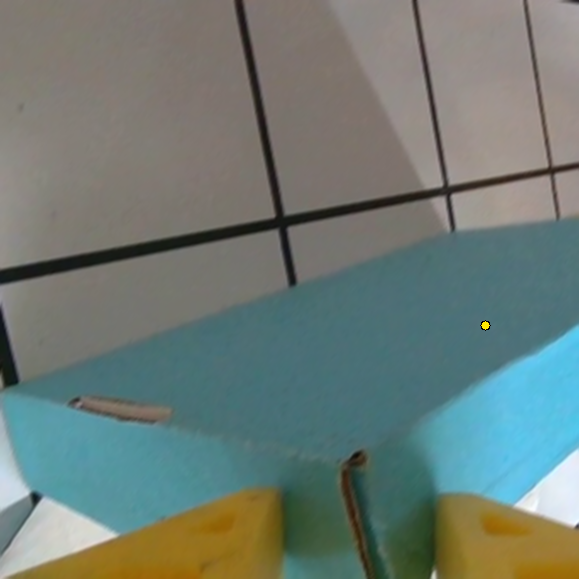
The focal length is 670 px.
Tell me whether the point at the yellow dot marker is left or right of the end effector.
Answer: right
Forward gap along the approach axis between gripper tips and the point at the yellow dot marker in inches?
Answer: 2.0 in
